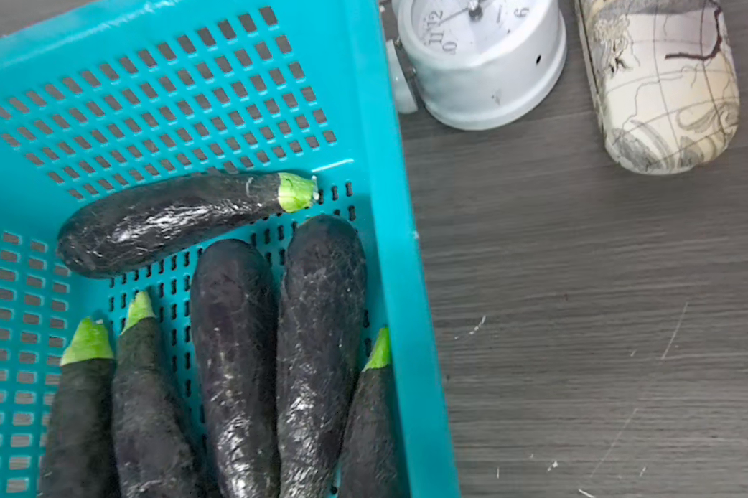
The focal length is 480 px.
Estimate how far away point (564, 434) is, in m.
0.225
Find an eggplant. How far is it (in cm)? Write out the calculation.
Location: (149, 221)
Endpoints: (58, 254), (287, 172)
Size in the image = sqrt((287 - 58)^2 + (254 - 172)^2) = 243 px
True size ≈ 14.1 cm
Depth = focal length * true size / size in the image = 480 * 14.1 / 243 = 27.9 cm
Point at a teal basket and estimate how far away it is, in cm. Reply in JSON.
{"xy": [221, 69], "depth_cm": 23.8}
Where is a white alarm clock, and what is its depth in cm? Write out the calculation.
Location: (475, 0)
Endpoints: (401, 47), (560, 13)
Size in the image = sqrt((560 - 401)^2 + (47 - 13)^2) = 163 px
True size ≈ 7.9 cm
Depth = focal length * true size / size in the image = 480 * 7.9 / 163 = 23.3 cm
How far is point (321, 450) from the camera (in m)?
0.214
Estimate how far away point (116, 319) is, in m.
0.295
